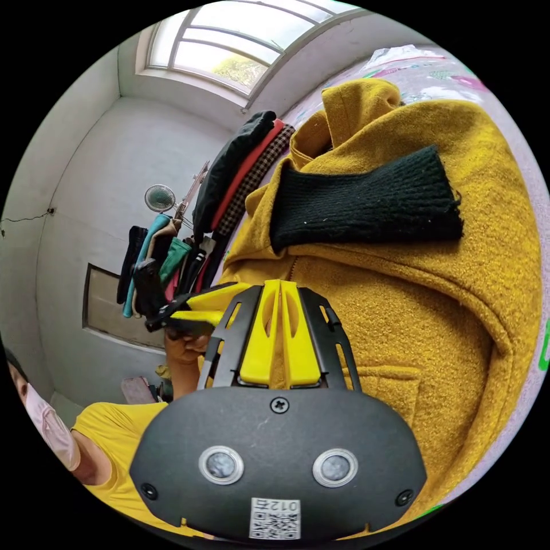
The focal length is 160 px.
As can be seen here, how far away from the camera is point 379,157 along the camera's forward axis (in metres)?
0.15

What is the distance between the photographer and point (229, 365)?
62 millimetres

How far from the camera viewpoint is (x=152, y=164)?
53.82 inches

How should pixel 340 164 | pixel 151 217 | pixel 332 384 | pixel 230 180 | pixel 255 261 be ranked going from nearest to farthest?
pixel 332 384
pixel 340 164
pixel 255 261
pixel 230 180
pixel 151 217

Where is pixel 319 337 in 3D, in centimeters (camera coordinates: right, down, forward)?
(2.2, 2.9, 7.5)

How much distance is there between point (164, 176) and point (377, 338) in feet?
8.12

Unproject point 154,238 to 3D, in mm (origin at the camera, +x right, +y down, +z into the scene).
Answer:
(-576, -195, 621)

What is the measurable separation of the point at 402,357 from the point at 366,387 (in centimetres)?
4.4

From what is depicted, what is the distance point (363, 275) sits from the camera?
0.547 ft

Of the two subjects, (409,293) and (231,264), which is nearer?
(409,293)

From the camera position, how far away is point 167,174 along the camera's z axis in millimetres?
1525

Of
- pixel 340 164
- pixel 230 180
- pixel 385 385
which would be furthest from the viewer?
pixel 230 180

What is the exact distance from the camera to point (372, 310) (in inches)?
5.73

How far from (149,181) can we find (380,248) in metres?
2.43

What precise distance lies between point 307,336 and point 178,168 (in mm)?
2481

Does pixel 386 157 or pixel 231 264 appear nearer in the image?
pixel 386 157

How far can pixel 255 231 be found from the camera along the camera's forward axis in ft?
1.04

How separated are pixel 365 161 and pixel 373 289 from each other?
18.4cm

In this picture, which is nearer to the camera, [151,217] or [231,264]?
[231,264]

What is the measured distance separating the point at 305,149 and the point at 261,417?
0.42m

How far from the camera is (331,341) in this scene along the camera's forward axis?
72mm

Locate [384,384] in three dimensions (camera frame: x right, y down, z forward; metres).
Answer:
(0.099, 0.096, 0.106)

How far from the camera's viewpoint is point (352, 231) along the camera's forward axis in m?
0.15
